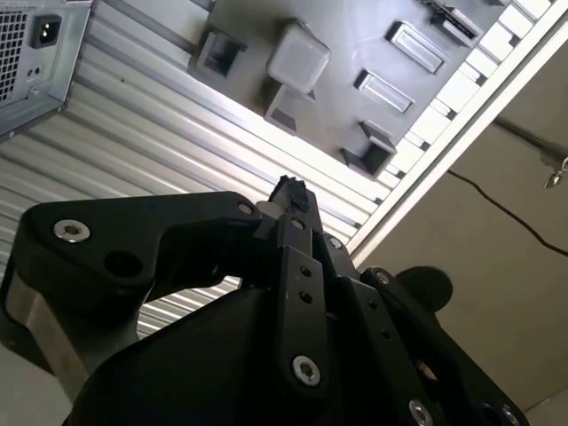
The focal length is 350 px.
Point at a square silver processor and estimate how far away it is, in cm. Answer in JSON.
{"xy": [300, 57], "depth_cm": 19.1}
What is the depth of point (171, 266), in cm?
9.2
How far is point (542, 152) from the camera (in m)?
0.51
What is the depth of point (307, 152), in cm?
37.5
